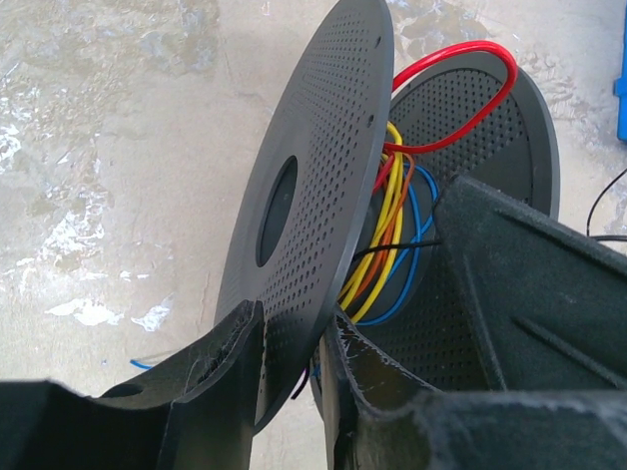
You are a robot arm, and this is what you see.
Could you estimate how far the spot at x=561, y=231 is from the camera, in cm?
approximately 9.6 cm
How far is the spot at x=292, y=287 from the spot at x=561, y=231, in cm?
approximately 7.6 cm
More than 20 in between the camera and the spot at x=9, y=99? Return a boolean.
false
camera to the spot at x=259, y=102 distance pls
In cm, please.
approximately 30.2 cm
